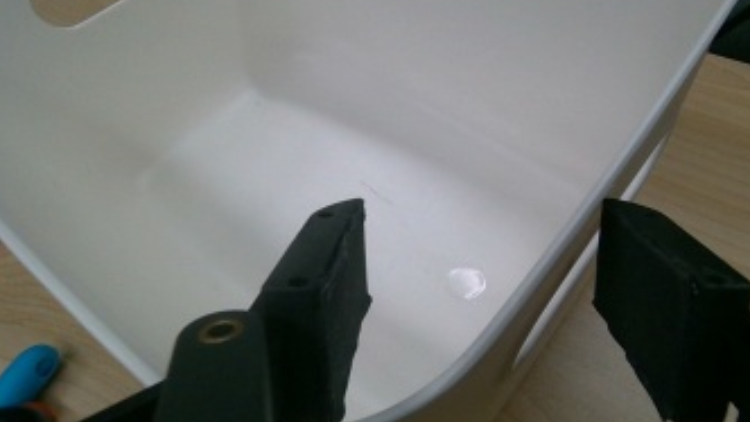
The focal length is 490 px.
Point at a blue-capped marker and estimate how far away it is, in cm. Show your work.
Location: (23, 380)
Opposite edges: (5, 373), (34, 398)
Size in the image = sqrt((34 - 5)^2 + (398 - 373)^2) = 38 px
Actual size: about 1.6 cm
Depth = focal length * actual size / size in the image = 490 * 1.6 / 38 = 20.6 cm
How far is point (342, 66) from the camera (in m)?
0.30
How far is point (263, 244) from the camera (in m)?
0.26
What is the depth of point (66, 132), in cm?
25.5
